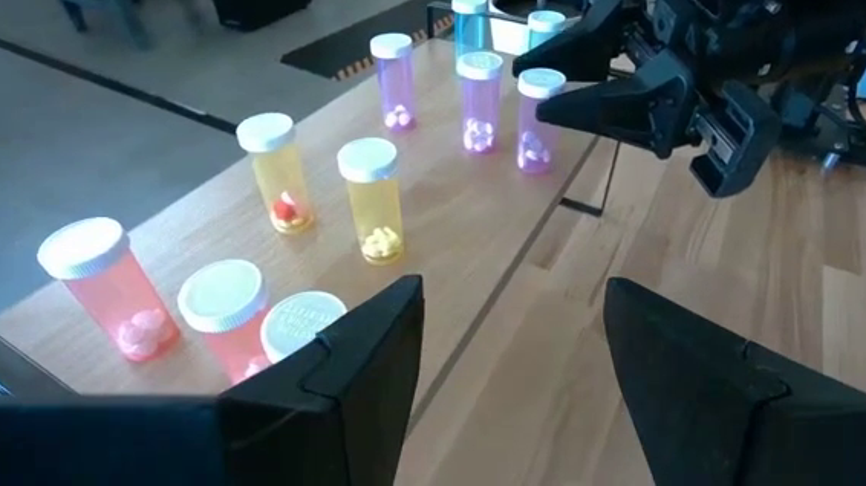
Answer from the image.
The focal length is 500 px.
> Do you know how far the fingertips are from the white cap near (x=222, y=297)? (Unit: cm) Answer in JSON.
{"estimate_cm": 10.6}
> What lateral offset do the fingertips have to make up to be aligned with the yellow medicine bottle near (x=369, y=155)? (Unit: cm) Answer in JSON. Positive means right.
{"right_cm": -5.9}
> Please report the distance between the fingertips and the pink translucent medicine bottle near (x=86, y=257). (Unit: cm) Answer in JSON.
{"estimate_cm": 16.1}
